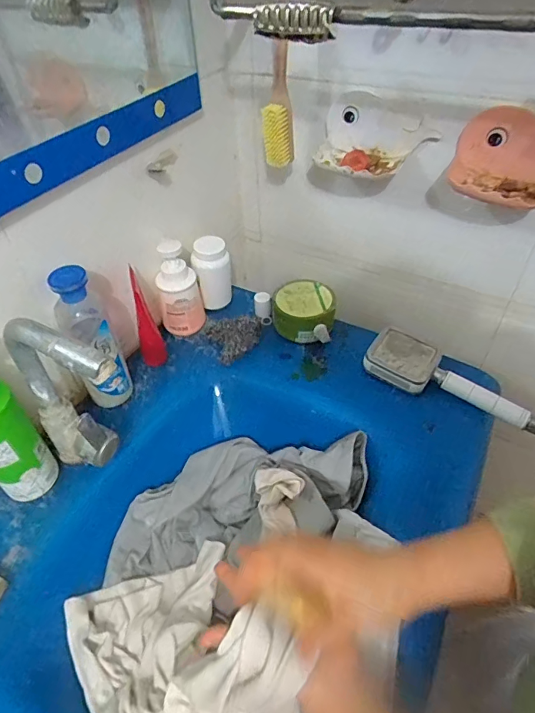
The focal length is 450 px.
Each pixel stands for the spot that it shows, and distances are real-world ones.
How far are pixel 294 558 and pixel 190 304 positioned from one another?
17.63 inches

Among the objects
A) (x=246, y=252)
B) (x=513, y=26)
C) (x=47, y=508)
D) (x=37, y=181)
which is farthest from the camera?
(x=246, y=252)

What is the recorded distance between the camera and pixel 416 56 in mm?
529

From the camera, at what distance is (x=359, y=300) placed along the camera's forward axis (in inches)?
32.28

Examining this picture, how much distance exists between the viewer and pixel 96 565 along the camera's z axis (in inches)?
21.93

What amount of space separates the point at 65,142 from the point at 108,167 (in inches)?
2.79

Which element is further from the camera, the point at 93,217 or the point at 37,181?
the point at 93,217

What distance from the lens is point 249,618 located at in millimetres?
371

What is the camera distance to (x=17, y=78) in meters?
0.852

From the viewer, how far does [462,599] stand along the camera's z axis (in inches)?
13.56

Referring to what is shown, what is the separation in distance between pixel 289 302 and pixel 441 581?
449 millimetres

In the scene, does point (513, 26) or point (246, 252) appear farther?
point (246, 252)

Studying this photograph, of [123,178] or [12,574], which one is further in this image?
[123,178]

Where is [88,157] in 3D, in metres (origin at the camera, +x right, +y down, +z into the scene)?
(-0.207, -0.230, 0.494)

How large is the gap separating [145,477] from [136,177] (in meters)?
0.410

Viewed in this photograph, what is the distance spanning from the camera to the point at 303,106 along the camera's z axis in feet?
2.065

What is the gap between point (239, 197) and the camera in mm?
789

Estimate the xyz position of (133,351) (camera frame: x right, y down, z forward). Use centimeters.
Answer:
(-20.6, -0.9, 68.1)

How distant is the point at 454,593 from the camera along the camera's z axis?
346 millimetres

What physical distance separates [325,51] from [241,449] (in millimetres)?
561

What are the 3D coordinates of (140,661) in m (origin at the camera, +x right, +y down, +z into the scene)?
(-0.138, 0.328, 0.501)

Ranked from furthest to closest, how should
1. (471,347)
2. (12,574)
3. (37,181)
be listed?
(471,347) → (12,574) → (37,181)

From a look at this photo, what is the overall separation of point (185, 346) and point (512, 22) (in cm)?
55.5
